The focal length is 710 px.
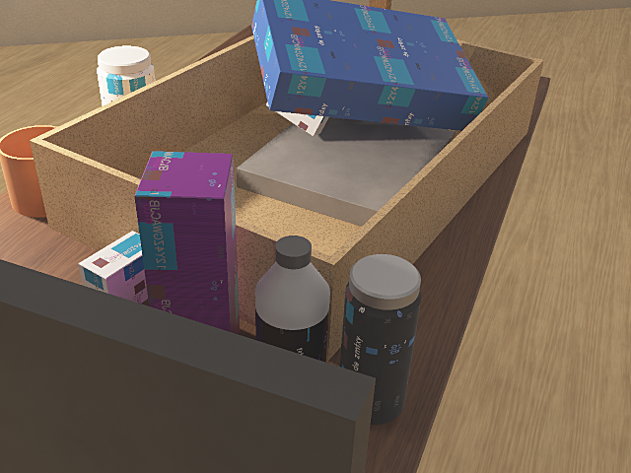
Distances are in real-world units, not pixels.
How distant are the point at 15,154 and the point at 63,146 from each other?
11.4 centimetres

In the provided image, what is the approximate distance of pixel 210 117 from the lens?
1060mm

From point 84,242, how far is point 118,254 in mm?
131

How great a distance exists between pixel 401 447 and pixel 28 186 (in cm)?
54.5

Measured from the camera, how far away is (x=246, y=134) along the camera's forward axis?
108.2cm

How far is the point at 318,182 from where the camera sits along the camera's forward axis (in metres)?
0.915

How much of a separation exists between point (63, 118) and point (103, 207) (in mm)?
1805

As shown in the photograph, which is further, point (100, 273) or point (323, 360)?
point (100, 273)

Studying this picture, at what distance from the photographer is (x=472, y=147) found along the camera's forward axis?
2.910ft

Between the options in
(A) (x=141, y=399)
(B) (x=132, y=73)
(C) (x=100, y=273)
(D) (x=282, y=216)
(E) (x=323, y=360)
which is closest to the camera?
(A) (x=141, y=399)

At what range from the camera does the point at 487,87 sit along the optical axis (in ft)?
3.652

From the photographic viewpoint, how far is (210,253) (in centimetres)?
59.2

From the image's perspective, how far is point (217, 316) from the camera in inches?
24.92

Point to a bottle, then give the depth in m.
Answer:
(293, 302), 0.592 m

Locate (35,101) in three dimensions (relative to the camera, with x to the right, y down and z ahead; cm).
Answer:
(-99.6, -48.3, 254.5)

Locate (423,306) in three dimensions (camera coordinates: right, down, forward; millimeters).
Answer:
(117, 77, 776)

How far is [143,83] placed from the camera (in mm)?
982

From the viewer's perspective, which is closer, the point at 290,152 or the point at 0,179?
the point at 290,152

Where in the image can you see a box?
(341, 166)
